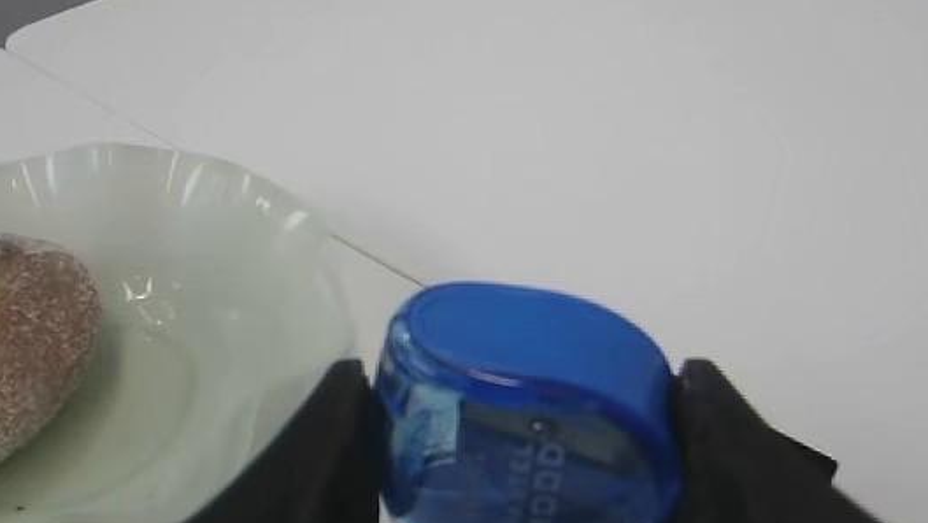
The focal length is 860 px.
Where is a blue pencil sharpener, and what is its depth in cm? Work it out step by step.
Position in the image: (532, 453)
Endpoints: (386, 426), (669, 426)
Span in pixels = 669 - 386 = 283 px
True span ~ 3.5 cm
Depth = focal length * true span / span in pixels = 860 * 3.5 / 283 = 10.6 cm
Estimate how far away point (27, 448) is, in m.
0.33
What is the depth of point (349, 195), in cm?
47.4
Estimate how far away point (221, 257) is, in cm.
39.2
